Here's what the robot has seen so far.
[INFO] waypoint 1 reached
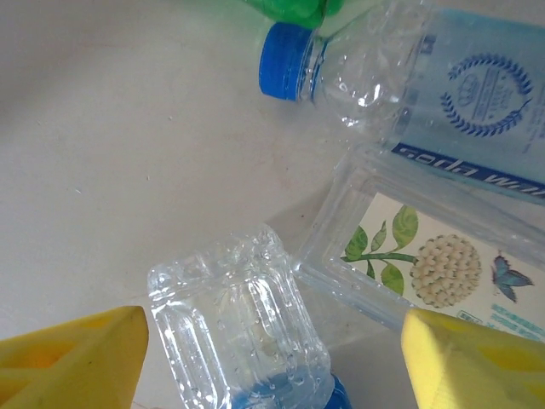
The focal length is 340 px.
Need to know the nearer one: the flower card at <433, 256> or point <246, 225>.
The flower card at <433, 256>.
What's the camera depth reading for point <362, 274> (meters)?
0.113m.
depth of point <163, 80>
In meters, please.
0.192m.
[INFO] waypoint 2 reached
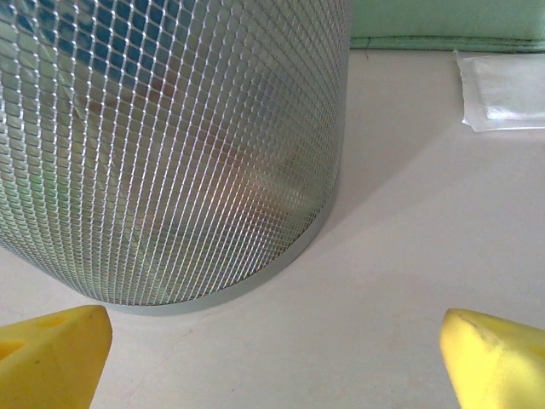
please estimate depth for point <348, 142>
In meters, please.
0.243m.
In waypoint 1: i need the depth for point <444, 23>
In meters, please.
0.121m.
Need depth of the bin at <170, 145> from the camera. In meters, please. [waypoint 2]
0.098m.
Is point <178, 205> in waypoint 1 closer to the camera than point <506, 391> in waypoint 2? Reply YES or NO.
NO.
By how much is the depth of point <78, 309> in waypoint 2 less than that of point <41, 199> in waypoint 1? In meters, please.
0.112m.
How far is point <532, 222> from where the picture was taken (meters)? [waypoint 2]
0.180m.
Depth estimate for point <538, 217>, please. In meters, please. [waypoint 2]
0.181m.
